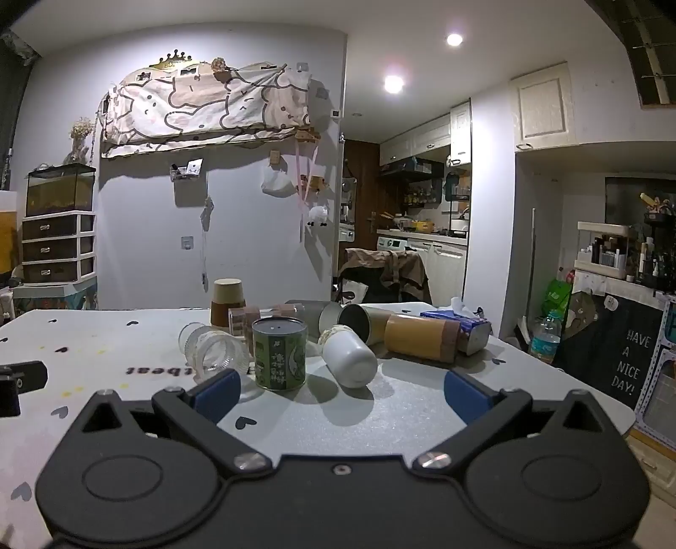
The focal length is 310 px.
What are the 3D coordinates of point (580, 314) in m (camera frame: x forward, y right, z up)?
(1.239, 1.170, -0.107)

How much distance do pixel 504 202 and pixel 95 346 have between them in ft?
6.36

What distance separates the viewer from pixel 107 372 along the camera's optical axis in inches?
14.14

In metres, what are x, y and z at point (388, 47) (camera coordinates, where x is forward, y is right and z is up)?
(1.291, 0.229, 1.310)

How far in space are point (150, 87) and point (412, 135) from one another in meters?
2.36

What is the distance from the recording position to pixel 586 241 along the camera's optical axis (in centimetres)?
129.9

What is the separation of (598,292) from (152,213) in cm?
203.2

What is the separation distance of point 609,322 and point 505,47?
56.16 inches

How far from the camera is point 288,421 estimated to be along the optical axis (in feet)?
1.06

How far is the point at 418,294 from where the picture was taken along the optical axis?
1.47 metres

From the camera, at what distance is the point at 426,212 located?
3.23 meters

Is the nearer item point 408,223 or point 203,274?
point 203,274

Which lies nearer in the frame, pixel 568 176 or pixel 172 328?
pixel 172 328

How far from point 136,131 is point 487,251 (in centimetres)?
198.8

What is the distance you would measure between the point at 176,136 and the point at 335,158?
69.3cm

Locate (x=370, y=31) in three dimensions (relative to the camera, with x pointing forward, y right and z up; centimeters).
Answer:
(113.6, 12.3, 128.2)

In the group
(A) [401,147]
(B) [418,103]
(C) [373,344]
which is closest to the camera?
(C) [373,344]

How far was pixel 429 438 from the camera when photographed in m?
0.30

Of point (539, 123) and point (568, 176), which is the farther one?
point (568, 176)

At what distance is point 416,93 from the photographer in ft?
6.09

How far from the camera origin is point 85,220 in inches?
36.33

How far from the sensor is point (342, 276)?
1430 millimetres

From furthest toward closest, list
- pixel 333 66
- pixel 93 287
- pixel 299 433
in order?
pixel 333 66
pixel 93 287
pixel 299 433
